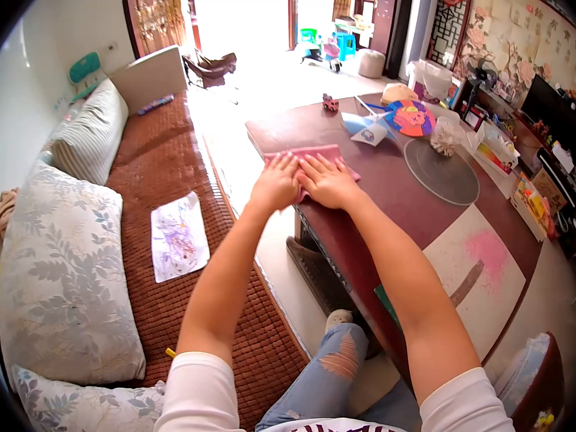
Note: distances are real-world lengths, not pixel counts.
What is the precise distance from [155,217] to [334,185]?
27.29 inches

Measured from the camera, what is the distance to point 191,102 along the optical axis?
178.5 centimetres

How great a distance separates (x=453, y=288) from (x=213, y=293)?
39.2 centimetres

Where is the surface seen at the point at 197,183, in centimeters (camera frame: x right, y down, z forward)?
(-35.7, -12.8, 81.5)

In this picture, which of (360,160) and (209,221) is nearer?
(360,160)

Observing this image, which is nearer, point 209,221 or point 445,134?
point 445,134

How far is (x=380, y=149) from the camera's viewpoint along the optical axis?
496 mm

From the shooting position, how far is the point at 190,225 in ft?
2.302

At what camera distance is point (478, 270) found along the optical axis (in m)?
0.309

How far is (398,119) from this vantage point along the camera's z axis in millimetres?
556

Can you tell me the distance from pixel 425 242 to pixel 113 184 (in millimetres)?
1279

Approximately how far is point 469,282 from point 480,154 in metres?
0.477

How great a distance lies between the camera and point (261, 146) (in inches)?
20.13

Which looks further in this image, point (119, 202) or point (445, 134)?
point (119, 202)

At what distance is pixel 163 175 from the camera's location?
0.855 meters

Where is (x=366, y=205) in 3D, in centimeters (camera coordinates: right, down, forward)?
(11.5, -1.5, 31.0)

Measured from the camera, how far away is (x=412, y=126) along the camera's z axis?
0.535m

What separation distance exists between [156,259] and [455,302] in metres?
0.814

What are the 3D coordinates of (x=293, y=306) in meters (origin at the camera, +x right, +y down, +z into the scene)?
(0.023, 0.425, 0.975)

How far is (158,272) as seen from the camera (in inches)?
24.20

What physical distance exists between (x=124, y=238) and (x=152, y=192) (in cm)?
22.9
